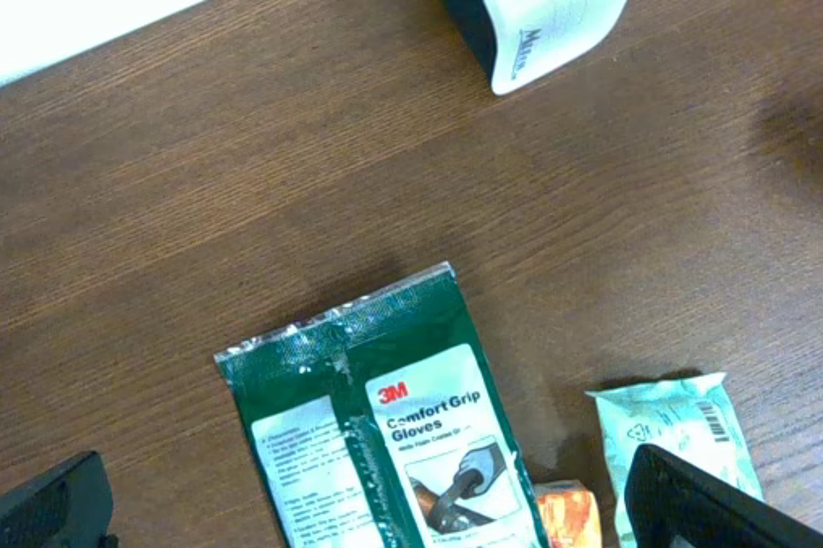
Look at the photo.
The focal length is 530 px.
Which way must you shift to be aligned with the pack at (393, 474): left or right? right
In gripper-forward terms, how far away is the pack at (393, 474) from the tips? 13.1 cm
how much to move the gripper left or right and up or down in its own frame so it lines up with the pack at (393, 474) 1.2 cm to the right; 13.2 cm down
